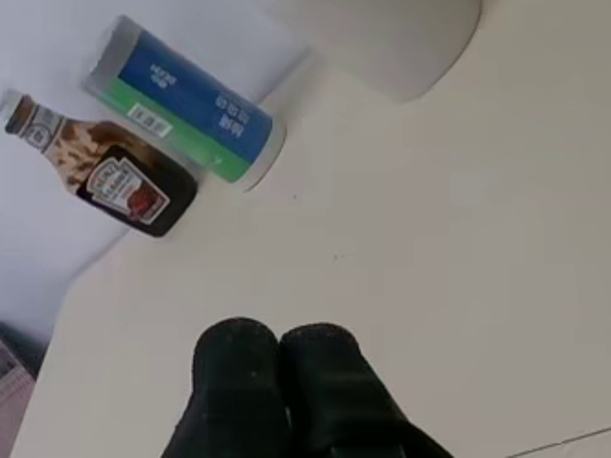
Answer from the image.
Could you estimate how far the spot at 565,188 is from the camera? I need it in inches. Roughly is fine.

12 in

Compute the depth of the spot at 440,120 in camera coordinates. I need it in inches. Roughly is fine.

16 in

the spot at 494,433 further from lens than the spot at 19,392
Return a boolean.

false

